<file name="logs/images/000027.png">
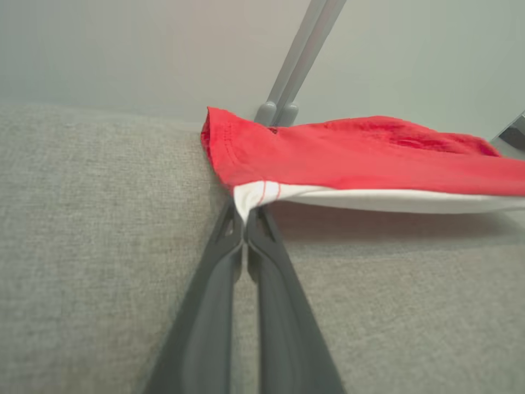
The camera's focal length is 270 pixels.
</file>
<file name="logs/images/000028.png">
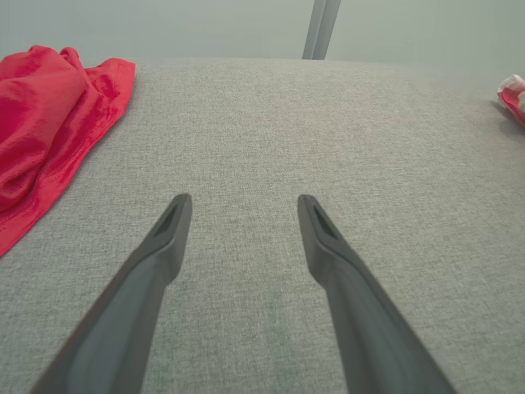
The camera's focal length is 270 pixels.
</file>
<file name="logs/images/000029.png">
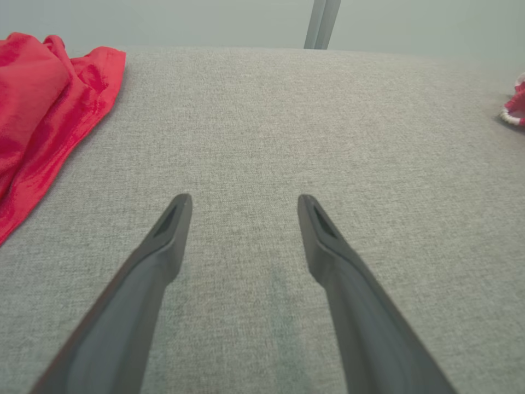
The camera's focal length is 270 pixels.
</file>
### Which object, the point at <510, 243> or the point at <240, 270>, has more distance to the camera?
The point at <510, 243>.

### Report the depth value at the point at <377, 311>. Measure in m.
Around 0.067 metres.

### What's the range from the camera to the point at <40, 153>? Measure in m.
Around 0.140 metres.

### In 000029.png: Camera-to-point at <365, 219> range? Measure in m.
Around 0.157 metres.

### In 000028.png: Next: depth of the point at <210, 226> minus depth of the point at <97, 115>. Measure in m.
Around -0.044 metres.

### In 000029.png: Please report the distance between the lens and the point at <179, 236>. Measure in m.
Around 0.086 metres.

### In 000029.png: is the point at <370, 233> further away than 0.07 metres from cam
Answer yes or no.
Yes.

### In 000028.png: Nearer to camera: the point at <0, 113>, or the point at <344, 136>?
The point at <0, 113>.

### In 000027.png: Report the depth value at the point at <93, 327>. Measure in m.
Around 0.070 metres.

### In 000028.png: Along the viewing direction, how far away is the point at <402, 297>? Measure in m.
Around 0.147 metres.

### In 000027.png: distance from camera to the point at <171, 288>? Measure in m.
Around 0.088 metres.

